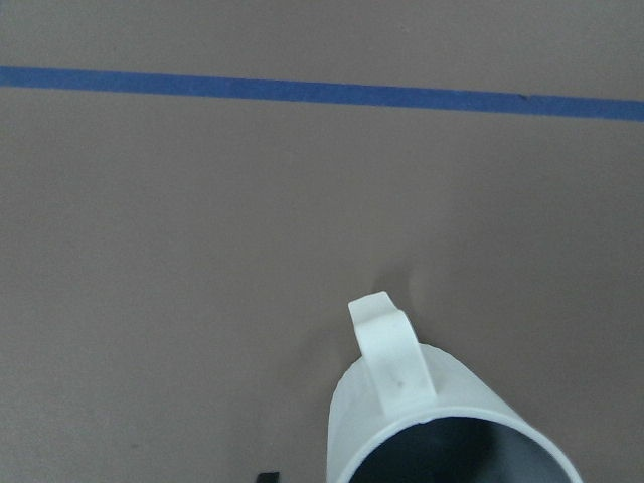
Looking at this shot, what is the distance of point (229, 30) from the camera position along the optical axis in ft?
0.756

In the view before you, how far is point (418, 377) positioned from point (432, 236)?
83mm

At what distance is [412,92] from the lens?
0.757 feet

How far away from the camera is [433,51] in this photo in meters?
0.230

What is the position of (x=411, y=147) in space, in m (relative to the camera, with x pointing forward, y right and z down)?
(0.231, 0.044, -0.048)

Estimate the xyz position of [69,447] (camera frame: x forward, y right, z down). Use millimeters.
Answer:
(237, -129, 103)

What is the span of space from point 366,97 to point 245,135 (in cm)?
6.3

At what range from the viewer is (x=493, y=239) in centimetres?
23.2

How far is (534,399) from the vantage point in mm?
235

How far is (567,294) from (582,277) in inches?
0.44

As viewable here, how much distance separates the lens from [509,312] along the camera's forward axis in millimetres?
234

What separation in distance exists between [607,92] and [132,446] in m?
0.296

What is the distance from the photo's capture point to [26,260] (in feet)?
0.770

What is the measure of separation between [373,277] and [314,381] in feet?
0.199

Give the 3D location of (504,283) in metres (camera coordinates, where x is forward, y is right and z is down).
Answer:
(0.233, 0.091, 0.019)

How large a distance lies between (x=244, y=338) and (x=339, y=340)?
48 mm

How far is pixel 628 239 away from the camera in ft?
0.761

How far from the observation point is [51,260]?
235 millimetres
